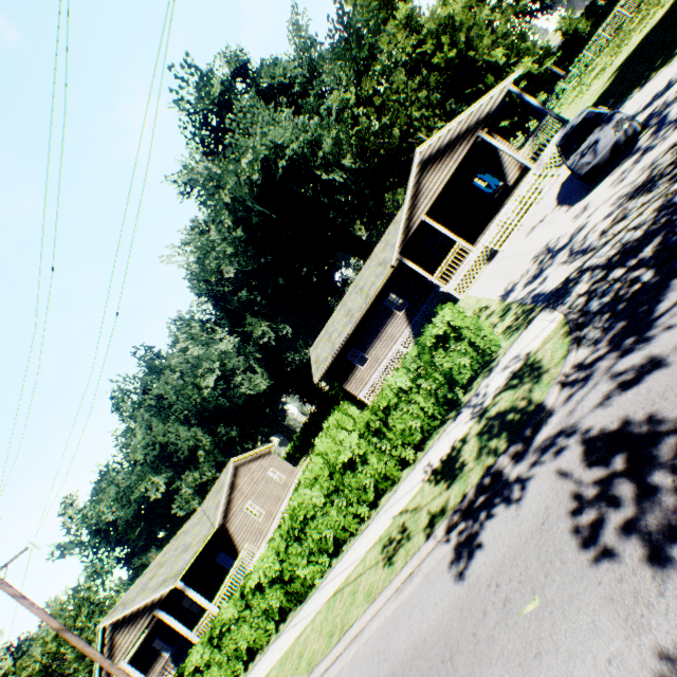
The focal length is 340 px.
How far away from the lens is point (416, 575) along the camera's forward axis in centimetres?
694

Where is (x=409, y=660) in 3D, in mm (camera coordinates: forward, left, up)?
(5621, -1186, -5349)

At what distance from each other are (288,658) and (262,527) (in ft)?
54.0

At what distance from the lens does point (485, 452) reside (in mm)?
7219

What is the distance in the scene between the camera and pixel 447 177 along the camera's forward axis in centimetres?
1850

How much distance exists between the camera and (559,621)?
3.87m

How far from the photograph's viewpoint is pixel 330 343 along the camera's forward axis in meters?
27.0

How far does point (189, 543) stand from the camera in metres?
22.5

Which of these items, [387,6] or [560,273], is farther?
[387,6]

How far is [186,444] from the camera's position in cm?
6041

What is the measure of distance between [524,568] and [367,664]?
4170 millimetres

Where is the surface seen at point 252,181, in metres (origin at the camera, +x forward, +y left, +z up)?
(33.47, 8.52, 15.53)

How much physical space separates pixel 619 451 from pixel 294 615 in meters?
12.1

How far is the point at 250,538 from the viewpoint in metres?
23.8

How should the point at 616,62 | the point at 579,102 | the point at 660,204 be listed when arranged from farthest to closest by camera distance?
the point at 579,102
the point at 616,62
the point at 660,204

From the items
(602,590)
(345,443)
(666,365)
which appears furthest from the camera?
(345,443)

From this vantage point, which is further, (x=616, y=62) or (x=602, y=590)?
(x=616, y=62)

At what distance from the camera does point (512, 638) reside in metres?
4.25

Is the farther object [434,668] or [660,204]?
[660,204]

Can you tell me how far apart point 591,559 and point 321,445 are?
16.2 meters

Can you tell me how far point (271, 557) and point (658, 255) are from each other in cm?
1329

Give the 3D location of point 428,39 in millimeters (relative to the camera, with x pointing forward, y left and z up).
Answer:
(35375, -9452, 31229)

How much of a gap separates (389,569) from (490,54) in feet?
150
